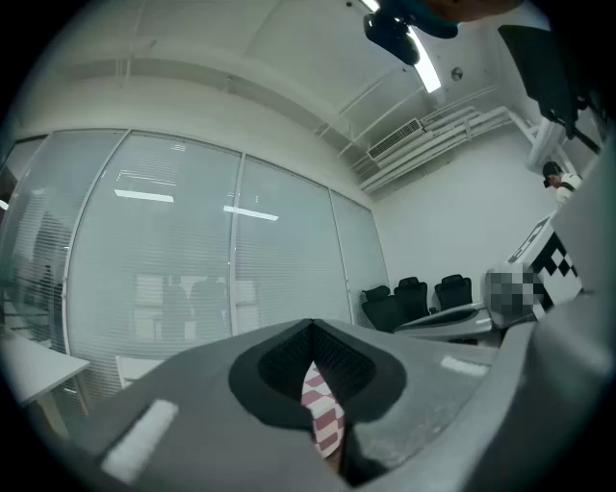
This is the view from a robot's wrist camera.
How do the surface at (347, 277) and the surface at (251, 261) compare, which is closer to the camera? surface at (251, 261)
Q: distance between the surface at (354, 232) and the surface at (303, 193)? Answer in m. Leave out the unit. 0.82
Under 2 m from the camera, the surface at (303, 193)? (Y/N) Y
